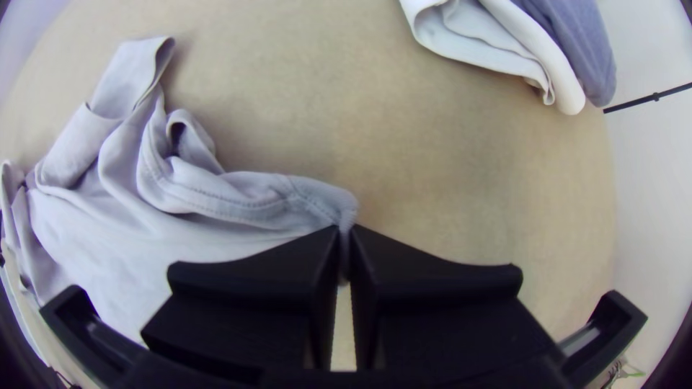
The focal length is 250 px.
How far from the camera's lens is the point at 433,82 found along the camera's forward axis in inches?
5.84

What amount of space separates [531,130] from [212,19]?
0.843 feet

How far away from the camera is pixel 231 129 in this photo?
13.3cm

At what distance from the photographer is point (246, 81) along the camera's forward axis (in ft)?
0.447

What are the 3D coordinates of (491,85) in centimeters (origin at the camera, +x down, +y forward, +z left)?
(-5.9, 15.4, -10.7)

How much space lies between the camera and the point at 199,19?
0.136 m

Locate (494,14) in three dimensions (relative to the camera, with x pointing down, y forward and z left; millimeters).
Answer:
(-102, 121, -100)

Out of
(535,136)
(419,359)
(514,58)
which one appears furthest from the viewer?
(535,136)

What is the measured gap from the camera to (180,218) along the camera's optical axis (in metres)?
0.114

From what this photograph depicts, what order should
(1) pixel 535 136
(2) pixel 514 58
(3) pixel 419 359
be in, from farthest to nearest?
1. (1) pixel 535 136
2. (2) pixel 514 58
3. (3) pixel 419 359

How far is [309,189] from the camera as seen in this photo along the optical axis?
117 millimetres

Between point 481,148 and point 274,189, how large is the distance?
13.2 cm

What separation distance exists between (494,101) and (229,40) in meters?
0.189

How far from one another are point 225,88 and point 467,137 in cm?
15.6

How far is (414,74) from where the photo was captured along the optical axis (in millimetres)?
147

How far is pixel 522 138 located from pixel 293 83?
0.554 feet

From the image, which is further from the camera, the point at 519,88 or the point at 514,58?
the point at 519,88

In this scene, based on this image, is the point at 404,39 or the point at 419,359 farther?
the point at 404,39

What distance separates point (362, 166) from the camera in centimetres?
14.0

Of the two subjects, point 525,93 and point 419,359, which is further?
point 525,93

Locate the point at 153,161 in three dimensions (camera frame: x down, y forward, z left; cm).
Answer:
(-0.2, 10.5, 10.5)

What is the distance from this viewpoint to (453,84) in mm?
150

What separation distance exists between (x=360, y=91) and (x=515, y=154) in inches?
4.81
